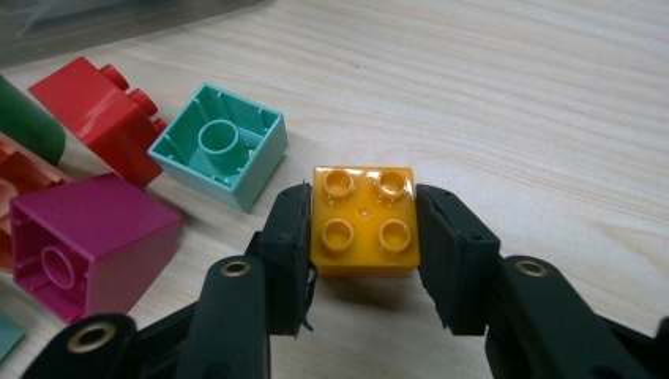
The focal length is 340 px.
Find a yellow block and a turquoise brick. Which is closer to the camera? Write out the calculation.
Yellow block: pixel (363, 207), depth ~ 9.5 cm
Turquoise brick: pixel (220, 147), depth ~ 12.0 cm
Comparison: 9.5 < 12.0
Closer to the camera: yellow block
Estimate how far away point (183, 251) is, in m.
0.117
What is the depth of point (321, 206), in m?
0.096
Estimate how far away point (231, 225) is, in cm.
12.1
